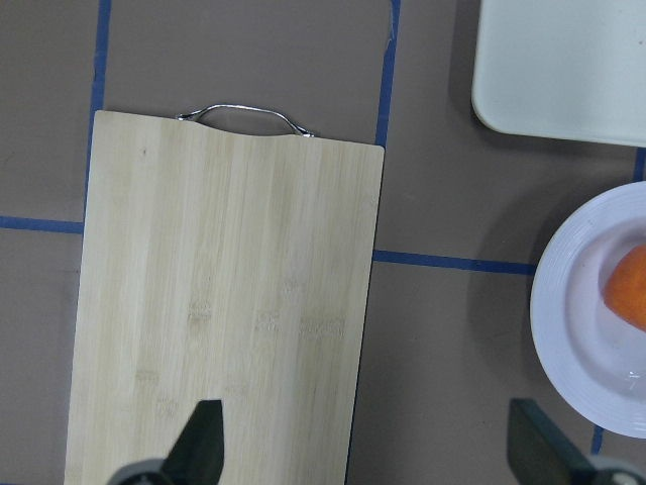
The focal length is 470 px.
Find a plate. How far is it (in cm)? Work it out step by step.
Position in the image: (590, 353)
Edges: (587, 202), (587, 418)
Size in the image = 418 - 202 = 216 px
Real size ≈ 19.1 cm
Distance from the camera = focal length * real size / size in the image = 470 * 19.1 / 216 = 41.6 cm
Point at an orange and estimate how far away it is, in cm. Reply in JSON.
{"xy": [624, 292], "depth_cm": 40.1}
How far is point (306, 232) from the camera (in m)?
0.40
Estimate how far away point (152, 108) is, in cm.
39.0
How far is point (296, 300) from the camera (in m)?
0.40
